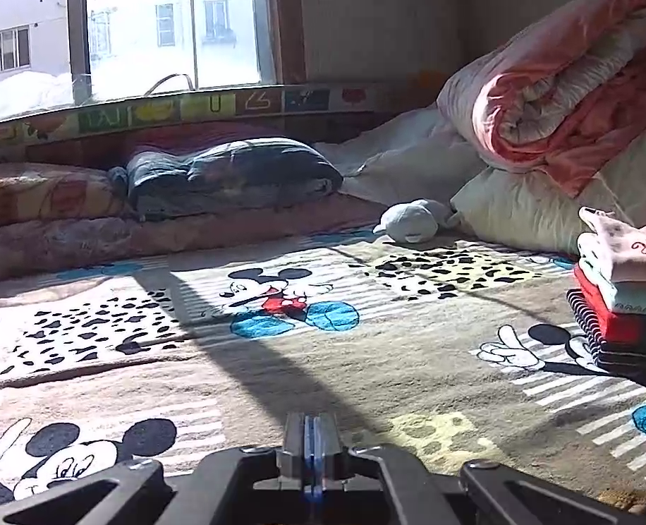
range to the bed located at (305,356): 0.613 m
the point at (117,198) to the bed located at (305,356) straight line: 0.869 m
the point at (304,501) → the point at (263,365) length: 0.506 m
the point at (304,501) z distance from camera: 0.098 m
the point at (229,163) z distance from camera: 1.323 m
